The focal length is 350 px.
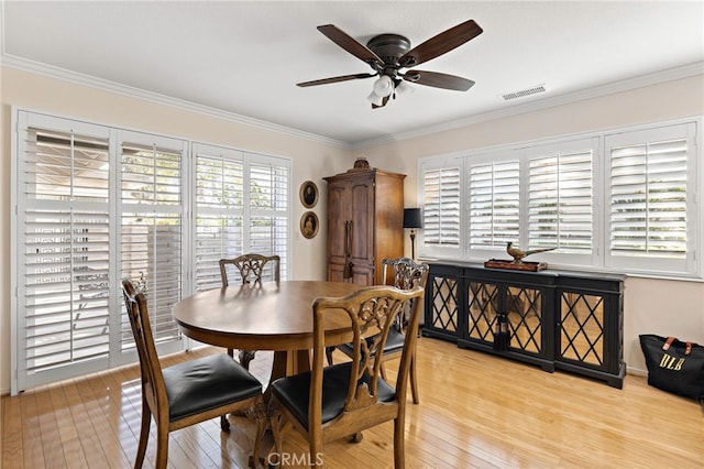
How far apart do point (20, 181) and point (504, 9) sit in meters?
3.57

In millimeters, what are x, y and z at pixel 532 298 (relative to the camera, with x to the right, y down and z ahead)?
(1685, 599, 3225)

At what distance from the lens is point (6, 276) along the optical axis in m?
2.59

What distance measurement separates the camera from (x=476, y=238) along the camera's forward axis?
12.9 ft

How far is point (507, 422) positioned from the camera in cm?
229

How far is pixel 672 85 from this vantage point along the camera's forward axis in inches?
111

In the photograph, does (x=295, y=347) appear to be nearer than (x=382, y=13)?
Yes

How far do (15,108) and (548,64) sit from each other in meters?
4.09

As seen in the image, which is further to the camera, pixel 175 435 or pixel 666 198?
pixel 666 198

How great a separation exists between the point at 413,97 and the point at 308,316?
245 centimetres

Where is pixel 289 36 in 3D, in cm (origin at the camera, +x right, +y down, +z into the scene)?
(-41, -131, 229)

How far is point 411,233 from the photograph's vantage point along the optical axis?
176 inches

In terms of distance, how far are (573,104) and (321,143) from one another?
9.76 feet

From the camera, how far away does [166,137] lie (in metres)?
3.40

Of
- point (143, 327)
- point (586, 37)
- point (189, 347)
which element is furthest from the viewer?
point (189, 347)

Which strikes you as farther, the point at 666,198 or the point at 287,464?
the point at 666,198

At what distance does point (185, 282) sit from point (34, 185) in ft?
4.68

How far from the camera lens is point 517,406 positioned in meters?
2.49

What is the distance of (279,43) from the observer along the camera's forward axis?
237cm

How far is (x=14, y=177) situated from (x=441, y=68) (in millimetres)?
3387

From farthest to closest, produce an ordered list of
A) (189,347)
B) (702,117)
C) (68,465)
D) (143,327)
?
(189,347) → (702,117) → (68,465) → (143,327)

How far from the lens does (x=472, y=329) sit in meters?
3.62

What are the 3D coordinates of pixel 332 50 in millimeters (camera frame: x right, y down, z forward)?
(-136, -1300, 2443)
